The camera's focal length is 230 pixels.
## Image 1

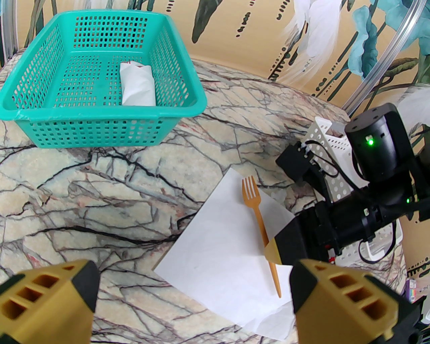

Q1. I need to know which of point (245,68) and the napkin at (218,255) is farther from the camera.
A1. Point (245,68)

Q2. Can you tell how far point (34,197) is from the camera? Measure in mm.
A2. 226 mm

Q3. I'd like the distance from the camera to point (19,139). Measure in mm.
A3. 258 mm

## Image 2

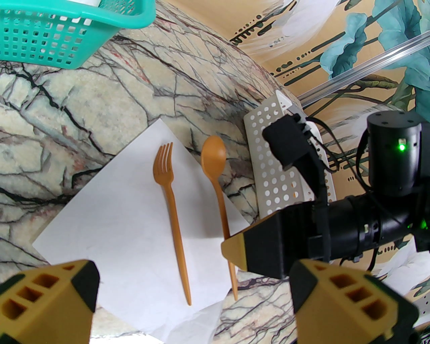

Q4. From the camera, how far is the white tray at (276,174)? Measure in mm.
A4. 318 mm

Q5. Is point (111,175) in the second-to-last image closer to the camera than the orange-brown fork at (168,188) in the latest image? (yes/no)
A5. No

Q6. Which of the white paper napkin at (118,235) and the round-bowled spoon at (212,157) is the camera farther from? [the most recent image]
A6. The round-bowled spoon

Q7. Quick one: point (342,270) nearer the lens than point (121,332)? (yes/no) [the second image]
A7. Yes

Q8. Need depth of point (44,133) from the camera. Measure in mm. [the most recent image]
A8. 165 mm

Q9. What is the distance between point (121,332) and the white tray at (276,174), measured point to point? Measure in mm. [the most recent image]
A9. 286 mm

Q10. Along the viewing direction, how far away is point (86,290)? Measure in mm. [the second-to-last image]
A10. 78 mm

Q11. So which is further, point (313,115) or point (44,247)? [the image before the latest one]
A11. Point (313,115)

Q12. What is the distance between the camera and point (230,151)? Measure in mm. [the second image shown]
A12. 336 mm

